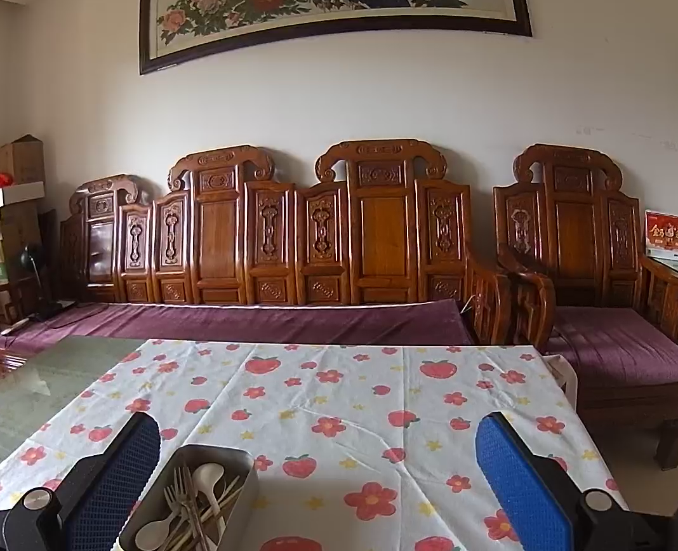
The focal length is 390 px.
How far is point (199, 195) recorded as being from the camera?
165.5 cm

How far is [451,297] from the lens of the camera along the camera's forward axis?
1.49 m

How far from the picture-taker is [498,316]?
37.02 inches

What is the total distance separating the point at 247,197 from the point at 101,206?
2.813ft

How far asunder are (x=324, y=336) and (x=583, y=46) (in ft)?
5.52

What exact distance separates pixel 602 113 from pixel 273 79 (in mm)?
1452

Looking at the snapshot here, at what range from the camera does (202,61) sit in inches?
61.30

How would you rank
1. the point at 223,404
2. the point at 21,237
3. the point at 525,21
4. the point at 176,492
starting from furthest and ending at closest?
the point at 21,237 → the point at 525,21 → the point at 223,404 → the point at 176,492

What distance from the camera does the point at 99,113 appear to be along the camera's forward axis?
1.69m

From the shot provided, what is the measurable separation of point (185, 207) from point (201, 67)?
0.68 m

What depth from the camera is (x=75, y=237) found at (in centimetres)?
179.5

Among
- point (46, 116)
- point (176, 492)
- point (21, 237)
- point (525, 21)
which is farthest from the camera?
point (46, 116)

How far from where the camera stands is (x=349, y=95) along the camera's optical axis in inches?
59.58

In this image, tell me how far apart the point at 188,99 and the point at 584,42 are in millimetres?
1838

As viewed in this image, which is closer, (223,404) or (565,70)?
(223,404)

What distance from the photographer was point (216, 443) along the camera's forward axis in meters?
0.57

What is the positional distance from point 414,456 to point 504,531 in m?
0.19

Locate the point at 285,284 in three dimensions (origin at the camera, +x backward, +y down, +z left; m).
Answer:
(-1.599, 0.037, 0.220)

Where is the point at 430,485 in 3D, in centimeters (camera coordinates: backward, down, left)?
(-46.9, 28.4, -13.0)

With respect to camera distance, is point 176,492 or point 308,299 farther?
point 308,299

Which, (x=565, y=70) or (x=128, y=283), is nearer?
(x=565, y=70)

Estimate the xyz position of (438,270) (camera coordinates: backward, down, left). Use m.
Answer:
(-1.497, -0.025, -0.390)

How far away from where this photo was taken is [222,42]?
1.51 m
